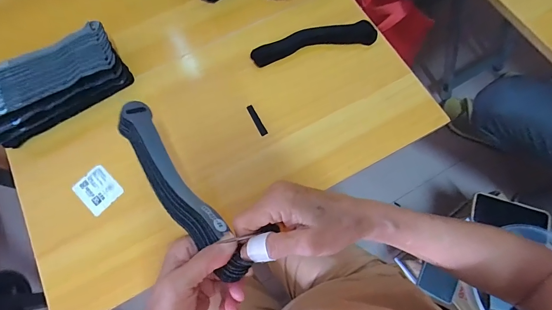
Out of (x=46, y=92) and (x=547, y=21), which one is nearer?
(x=46, y=92)

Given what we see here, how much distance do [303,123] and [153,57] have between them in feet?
0.891

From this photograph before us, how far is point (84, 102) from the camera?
1.519 ft

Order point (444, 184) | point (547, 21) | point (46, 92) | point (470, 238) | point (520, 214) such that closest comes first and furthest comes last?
point (470, 238)
point (46, 92)
point (547, 21)
point (520, 214)
point (444, 184)

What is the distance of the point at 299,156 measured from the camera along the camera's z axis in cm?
43.9

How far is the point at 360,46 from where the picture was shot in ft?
1.654

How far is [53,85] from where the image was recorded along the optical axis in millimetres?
426

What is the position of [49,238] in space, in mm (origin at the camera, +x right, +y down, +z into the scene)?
(-312, 115, 425)

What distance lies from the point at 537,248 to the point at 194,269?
1.034 ft

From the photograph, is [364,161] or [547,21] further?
[547,21]

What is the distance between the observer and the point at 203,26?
51.9 centimetres

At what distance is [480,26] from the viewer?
3.238 feet

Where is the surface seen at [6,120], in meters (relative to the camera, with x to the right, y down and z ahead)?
(-0.366, -0.047, 0.420)

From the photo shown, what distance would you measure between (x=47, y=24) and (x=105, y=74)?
0.245 meters

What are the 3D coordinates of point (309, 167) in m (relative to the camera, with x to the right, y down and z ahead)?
(0.047, 0.018, 0.437)

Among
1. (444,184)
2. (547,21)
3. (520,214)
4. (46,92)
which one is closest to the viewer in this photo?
(46,92)

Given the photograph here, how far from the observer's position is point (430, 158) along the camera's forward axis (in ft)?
3.009

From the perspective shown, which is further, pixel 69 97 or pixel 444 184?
pixel 444 184

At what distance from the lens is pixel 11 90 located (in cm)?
41.6

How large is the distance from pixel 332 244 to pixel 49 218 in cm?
41.5

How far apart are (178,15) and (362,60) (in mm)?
322

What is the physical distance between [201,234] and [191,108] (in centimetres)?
26.3

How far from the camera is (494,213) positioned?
0.720 metres
